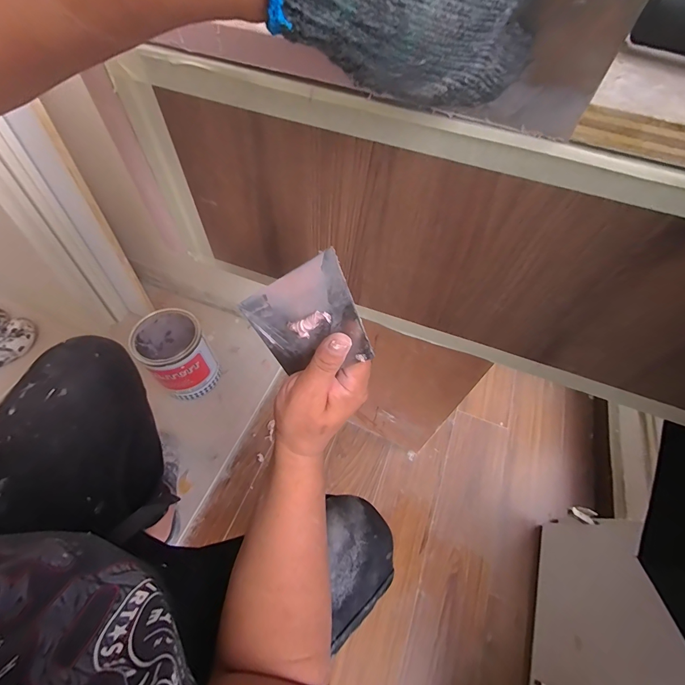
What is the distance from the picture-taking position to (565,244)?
0.254 m

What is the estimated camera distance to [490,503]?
87.1 centimetres

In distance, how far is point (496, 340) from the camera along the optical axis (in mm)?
362

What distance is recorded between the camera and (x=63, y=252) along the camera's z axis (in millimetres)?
917

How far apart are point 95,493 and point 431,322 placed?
483mm

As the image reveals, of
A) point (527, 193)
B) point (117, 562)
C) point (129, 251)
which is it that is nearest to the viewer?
point (527, 193)

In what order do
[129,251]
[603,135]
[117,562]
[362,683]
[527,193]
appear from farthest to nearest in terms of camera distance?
[129,251] → [362,683] → [117,562] → [527,193] → [603,135]

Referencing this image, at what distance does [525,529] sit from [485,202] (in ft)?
2.864

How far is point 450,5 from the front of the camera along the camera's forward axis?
0.105 meters

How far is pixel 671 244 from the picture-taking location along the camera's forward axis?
228 mm

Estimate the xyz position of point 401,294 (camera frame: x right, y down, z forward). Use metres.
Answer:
(0.062, -0.051, 0.362)

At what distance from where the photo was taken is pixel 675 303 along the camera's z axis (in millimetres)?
258

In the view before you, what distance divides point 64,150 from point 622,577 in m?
1.358

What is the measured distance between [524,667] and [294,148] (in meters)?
0.971

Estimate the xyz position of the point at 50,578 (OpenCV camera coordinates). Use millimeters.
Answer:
(-233, 189, 282)

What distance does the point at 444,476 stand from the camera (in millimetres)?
888

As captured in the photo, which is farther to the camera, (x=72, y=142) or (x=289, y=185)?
(x=72, y=142)

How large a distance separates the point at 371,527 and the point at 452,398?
0.297m

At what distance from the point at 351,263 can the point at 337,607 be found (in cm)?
36.1

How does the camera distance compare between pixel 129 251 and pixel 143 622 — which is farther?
pixel 129 251

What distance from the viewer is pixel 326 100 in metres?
0.237

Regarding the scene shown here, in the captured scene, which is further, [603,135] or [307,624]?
[307,624]

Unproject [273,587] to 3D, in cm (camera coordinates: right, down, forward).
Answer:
(-6.0, 21.3, 30.2)
